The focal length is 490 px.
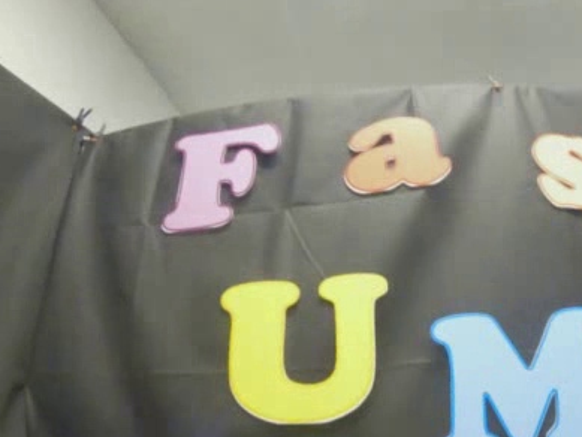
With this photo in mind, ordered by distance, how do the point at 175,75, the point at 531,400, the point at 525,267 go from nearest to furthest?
1. the point at 531,400
2. the point at 525,267
3. the point at 175,75

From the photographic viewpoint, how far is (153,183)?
4.375 feet

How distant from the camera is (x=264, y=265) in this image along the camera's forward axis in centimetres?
109.6

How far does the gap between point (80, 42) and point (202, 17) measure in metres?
0.720

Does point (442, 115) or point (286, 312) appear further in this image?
point (442, 115)

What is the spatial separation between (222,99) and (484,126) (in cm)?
231.6

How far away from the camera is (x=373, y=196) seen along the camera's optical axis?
1.137m

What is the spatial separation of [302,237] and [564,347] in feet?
2.115

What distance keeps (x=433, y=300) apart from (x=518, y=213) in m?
0.318

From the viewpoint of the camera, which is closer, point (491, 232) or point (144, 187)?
point (491, 232)

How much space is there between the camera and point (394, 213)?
1.096 meters

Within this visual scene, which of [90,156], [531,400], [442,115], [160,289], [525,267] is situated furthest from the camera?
[90,156]

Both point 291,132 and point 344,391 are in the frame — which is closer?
point 344,391

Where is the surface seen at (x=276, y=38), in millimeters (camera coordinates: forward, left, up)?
(2700, 124, 1244)

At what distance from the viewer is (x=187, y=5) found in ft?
8.214

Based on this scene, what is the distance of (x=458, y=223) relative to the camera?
103.9 centimetres

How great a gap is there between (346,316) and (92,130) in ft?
3.954

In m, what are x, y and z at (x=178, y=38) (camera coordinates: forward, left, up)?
(2.731, 0.708, 1.300)

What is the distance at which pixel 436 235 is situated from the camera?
1035 millimetres

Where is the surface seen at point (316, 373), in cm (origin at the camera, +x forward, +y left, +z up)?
(92.2, -4.8, -35.5)

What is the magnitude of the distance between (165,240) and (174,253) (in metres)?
0.058

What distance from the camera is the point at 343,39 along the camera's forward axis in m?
2.632

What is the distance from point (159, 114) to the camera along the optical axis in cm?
294.2
